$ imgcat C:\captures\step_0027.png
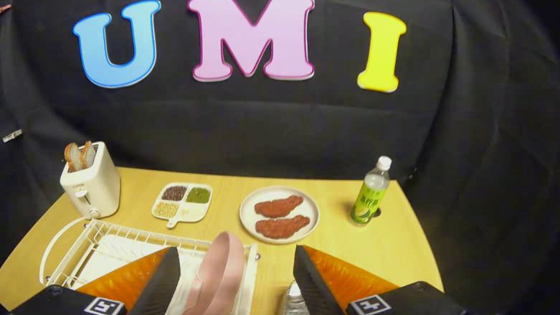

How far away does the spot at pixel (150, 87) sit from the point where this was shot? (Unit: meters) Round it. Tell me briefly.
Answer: Roughly 0.61 metres from the viewpoint.
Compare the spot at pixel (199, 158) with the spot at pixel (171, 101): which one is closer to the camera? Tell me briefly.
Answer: That's the spot at pixel (171, 101).
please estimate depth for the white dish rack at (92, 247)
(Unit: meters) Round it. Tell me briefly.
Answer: It's roughly 0.39 metres from the lens.
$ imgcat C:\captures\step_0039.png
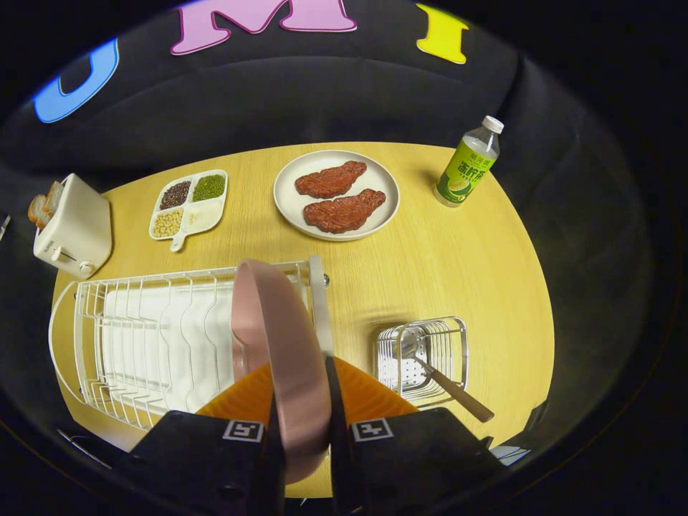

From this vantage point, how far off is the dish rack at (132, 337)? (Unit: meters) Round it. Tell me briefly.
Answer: Maybe 0.23 metres.
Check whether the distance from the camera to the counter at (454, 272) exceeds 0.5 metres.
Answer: no
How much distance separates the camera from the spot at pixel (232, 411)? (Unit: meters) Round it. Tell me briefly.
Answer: Its depth is about 0.07 metres.
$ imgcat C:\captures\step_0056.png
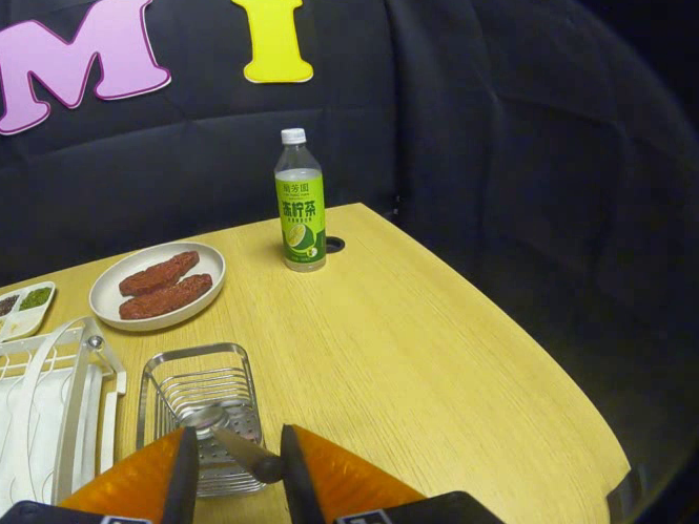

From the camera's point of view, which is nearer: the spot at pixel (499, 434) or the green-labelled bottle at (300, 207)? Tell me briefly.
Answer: Should be the spot at pixel (499, 434).
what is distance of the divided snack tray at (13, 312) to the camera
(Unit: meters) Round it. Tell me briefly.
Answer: I'd say 0.33 metres.
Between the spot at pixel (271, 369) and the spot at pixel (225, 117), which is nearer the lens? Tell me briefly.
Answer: Should be the spot at pixel (271, 369).
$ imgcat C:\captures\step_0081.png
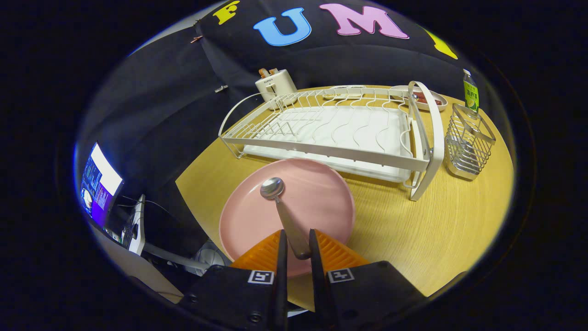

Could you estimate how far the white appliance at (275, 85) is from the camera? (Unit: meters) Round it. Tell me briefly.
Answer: 0.45 metres.
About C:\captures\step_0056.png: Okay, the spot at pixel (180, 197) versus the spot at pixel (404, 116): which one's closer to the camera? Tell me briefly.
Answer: Should be the spot at pixel (180, 197).
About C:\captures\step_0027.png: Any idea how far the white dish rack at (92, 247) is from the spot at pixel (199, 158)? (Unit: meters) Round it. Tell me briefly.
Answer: My estimate is 0.49 metres.
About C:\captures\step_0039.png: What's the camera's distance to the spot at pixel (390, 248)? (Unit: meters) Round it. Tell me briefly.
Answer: Roughly 0.34 metres.
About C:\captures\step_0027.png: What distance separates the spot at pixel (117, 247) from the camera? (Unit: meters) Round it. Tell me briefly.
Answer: Somewhere near 0.41 metres.
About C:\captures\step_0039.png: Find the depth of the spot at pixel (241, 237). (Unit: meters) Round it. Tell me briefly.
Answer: Roughly 0.33 metres from the viewpoint.
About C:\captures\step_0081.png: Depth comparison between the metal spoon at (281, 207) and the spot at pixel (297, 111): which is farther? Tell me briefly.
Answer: The spot at pixel (297, 111) is deeper.
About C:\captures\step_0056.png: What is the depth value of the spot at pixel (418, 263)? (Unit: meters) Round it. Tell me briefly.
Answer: I'd say 0.47 metres.
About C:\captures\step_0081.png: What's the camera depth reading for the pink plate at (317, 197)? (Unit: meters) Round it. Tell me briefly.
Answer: I'd say 0.21 metres.
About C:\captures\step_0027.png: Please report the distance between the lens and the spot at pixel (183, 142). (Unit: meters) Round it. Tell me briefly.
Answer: Close to 0.73 metres.
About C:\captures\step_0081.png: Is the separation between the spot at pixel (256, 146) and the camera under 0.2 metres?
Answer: no
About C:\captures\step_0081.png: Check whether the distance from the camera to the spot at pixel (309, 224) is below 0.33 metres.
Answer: yes
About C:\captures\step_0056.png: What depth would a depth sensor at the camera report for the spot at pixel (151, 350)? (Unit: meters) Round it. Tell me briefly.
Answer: Estimated at 0.31 metres.
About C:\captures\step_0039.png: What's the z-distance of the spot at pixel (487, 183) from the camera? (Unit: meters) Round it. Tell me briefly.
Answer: I'd estimate 0.42 metres.
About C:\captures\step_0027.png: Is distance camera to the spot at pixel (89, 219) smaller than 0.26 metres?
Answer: no
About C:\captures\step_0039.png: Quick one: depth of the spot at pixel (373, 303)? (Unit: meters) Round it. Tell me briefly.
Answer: I'd estimate 0.30 metres.
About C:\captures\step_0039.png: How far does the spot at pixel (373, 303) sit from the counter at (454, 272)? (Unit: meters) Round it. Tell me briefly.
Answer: Around 0.14 metres.
